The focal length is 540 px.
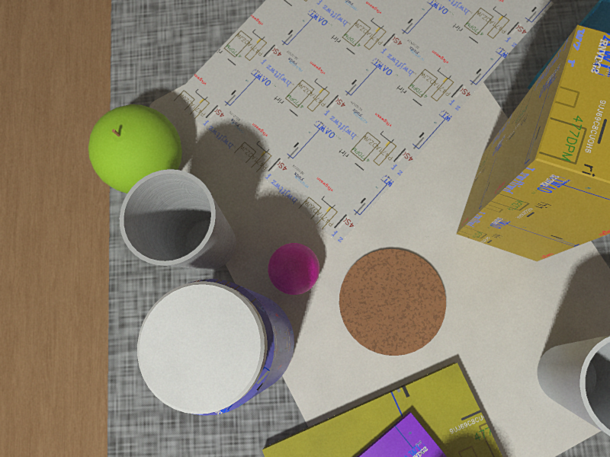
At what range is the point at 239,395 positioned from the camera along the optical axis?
1.019 feet

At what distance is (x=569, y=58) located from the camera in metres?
0.271

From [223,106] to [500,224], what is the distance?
26.9 cm

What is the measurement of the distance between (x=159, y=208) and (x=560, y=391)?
318mm

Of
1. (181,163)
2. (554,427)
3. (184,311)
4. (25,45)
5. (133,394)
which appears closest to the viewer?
(184,311)

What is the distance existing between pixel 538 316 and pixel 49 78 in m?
1.450

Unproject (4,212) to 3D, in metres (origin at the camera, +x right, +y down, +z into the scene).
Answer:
(-0.789, -0.043, 1.414)

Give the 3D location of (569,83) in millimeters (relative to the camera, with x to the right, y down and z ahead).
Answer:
(131, -72, 268)

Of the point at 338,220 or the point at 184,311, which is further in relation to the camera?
the point at 338,220

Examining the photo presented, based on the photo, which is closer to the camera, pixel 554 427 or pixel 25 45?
pixel 554 427

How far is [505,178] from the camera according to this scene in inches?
12.66

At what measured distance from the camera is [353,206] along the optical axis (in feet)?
1.553

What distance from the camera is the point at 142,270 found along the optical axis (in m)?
0.479

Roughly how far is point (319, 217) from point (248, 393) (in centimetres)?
19.0

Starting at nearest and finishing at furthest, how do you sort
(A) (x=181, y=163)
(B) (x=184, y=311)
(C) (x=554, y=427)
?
(B) (x=184, y=311) → (C) (x=554, y=427) → (A) (x=181, y=163)

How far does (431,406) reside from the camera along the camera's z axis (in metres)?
0.425

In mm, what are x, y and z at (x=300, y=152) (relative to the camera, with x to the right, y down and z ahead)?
(-4, -68, 487)

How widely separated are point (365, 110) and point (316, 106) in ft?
0.147

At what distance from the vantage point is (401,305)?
0.450 metres

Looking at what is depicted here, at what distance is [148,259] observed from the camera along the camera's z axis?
362 millimetres

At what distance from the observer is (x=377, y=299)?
45.2 cm

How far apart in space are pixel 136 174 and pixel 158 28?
176 mm

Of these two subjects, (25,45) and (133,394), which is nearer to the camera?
(133,394)
